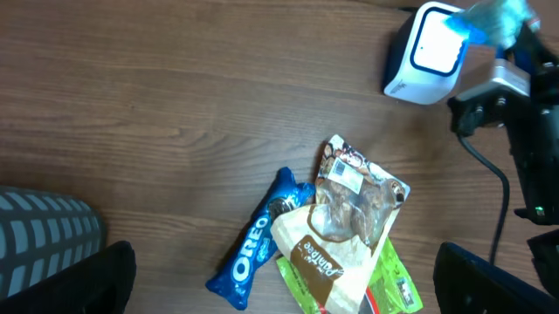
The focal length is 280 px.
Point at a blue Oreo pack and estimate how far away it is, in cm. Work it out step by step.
Position in the image: (288, 195)
Opposite edges: (224, 298), (297, 184)
Size in the image = √((297 - 224)² + (298 - 184)²) = 135 px
Actual size ≈ 17.7 cm
Depth = focal length × actual size / size in the image = 280 × 17.7 / 135 = 36.7 cm
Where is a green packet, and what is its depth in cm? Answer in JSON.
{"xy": [390, 297], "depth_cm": 40.3}
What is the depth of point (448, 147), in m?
0.467
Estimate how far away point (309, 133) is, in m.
0.441
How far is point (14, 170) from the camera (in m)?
0.385
